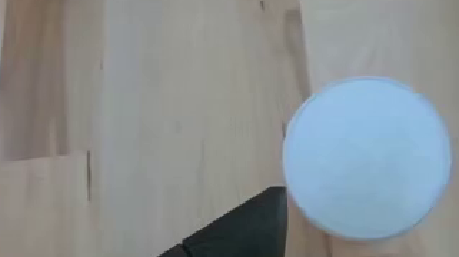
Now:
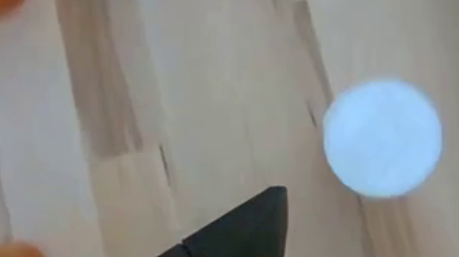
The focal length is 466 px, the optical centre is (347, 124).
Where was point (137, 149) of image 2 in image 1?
[60, 152]
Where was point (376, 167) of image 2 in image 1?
[352, 190]
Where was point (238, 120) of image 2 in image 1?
[192, 134]
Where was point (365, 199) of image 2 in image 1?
[338, 255]
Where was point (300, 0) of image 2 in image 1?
[293, 7]
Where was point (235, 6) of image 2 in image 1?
[215, 4]
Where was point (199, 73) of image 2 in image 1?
[157, 73]
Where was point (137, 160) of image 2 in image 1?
[55, 165]
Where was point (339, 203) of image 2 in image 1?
[304, 256]
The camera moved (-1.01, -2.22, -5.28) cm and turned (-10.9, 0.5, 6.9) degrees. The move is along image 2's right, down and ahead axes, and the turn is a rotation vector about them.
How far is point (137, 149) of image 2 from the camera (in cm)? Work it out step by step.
Same point in image 1: (60, 152)
Lens distortion: small
With the camera's turn undone = (60, 152) rotated by (10.9, -0.5, -6.9) degrees = (55, 98)
Disparity in x = 55 - 137 = -82 px
Pixels from centre = 55 - 347 = -292 px
Depth = (focal length * move right - pixels from centre * move ahead) / disparity = (466 * (-1.01) - (-292) * (-5.28)) / (-82) = (-470.66 - 1541.76) / (-82) = -2012.42 / (-82) = 24.5 cm
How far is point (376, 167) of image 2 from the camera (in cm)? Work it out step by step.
Same point in image 1: (352, 190)
Lens distortion: small
With the camera's turn undone = (352, 190) rotated by (10.9, -0.5, -6.9) degrees = (350, 100)
Disparity in y = 100 - 167 = -67 px
Pixels from centre = 100 - 124 = -24 px
Depth = (focal length * move down - pixels from centre * move ahead) / disparity = (466 * (-2.22) - (-24) * (-5.28)) / (-67) = (-1034.52 - 126.72) / (-67) = -1161.24 / (-67) = 17.3 cm
